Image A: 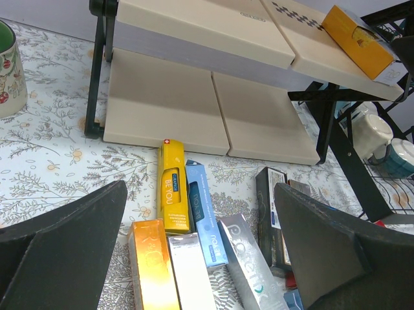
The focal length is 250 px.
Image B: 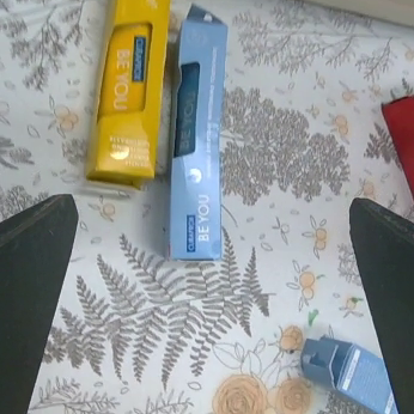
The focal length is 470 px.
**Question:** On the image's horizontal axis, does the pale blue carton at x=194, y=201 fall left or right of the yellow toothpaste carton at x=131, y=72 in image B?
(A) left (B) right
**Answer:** B

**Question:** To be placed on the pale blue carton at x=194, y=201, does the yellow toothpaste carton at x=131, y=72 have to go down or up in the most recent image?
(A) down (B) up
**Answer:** A

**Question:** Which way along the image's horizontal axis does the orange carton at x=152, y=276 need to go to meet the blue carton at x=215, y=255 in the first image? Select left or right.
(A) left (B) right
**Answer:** B

